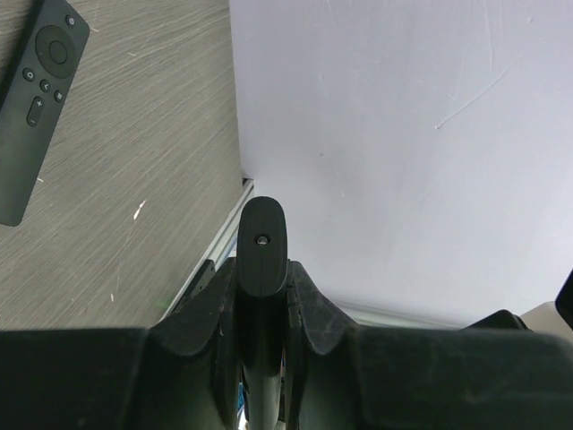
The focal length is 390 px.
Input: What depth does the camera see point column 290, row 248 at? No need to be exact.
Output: About 80 cm
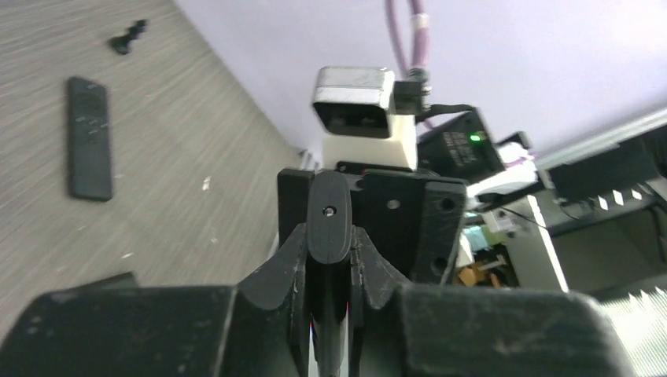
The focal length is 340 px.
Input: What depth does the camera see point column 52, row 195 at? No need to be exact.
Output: About 33 cm
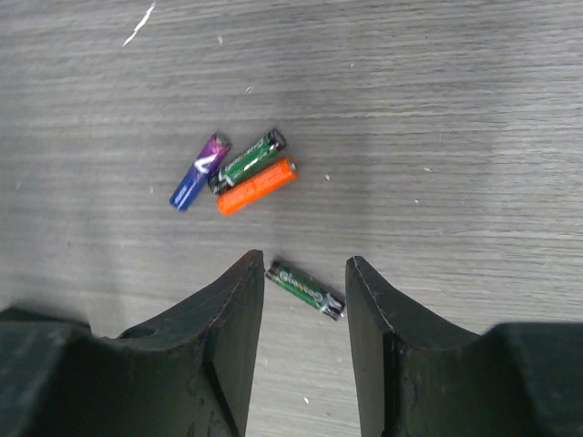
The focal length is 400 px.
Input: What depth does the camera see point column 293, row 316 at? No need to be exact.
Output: About 21 cm
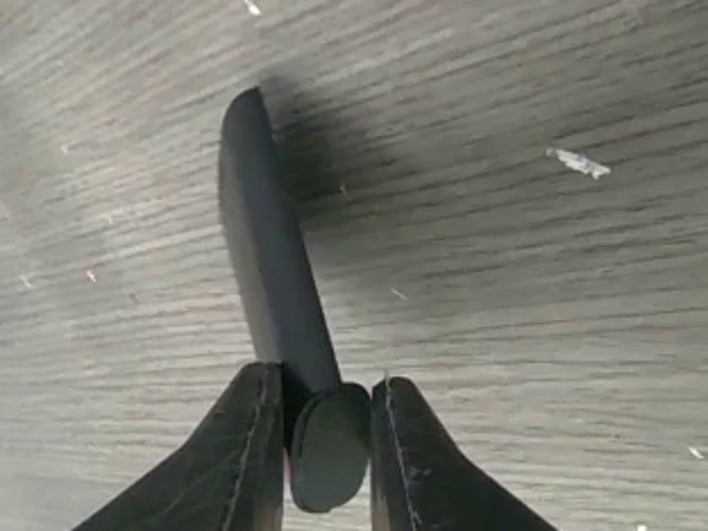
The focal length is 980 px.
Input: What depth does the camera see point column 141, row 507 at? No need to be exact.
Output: About 9 cm
